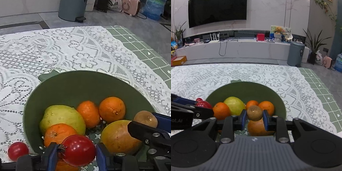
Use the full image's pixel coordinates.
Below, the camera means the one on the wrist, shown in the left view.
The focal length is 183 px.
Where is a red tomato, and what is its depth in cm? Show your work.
Position in the image: (79, 150)
Edges: (78, 134), (78, 166)
Apparent size = 166 - 134 = 32 px
Physical size ~ 2.6 cm
Depth = focal length * physical size / apparent size = 183 * 2.6 / 32 = 14.9 cm
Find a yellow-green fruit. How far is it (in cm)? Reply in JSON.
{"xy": [62, 118], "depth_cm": 25.8}
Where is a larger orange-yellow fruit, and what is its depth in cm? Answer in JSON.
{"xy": [118, 136], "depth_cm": 26.0}
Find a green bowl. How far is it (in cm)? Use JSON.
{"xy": [78, 85], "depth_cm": 30.7}
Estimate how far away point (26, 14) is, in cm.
153.2
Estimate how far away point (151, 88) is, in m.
0.442
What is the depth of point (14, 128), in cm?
29.9
